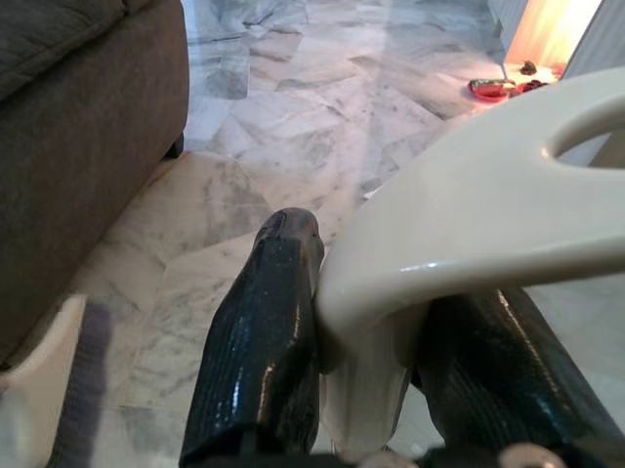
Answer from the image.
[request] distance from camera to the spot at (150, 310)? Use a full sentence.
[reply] Measured from the camera, the spot at (150, 310) is 33.6 in away.
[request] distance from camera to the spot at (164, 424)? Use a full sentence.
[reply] Measured from the camera, the spot at (164, 424) is 27.9 in away.
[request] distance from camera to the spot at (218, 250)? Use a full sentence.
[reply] Measured from the camera, the spot at (218, 250) is 38.3 in away.
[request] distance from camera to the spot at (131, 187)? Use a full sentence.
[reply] Measured from the camera, the spot at (131, 187) is 36.6 in away.
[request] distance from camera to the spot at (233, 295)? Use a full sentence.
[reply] Measured from the camera, the spot at (233, 295) is 2.6 in away.
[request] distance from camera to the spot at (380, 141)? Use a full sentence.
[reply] Measured from the camera, the spot at (380, 141) is 52.1 in away.
